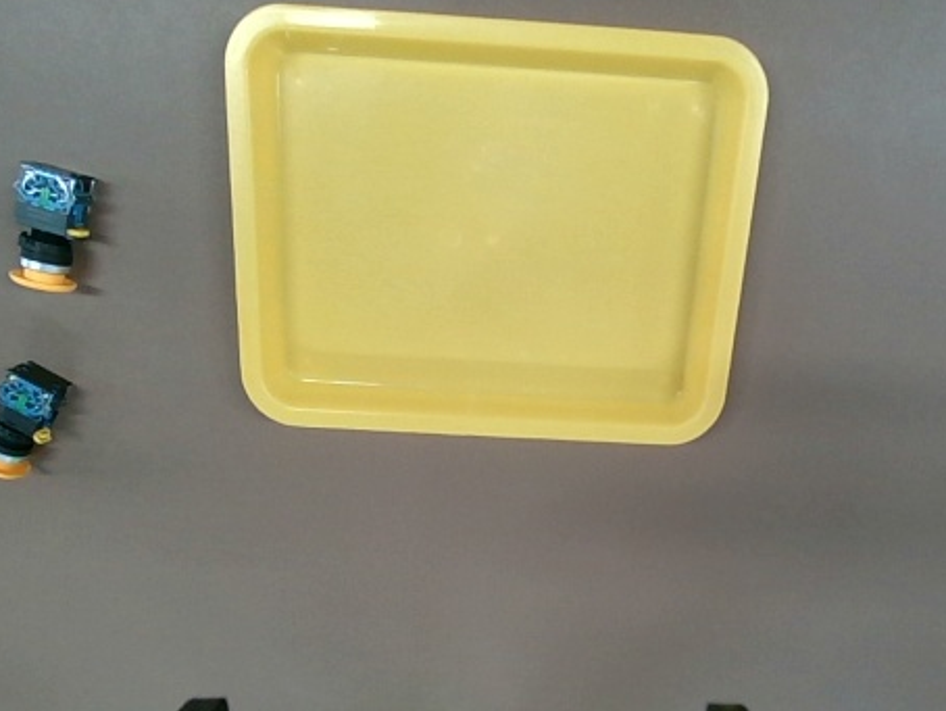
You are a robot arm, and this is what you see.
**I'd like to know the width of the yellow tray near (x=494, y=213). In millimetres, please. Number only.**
333

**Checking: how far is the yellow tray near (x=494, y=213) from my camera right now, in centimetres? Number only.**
54.4

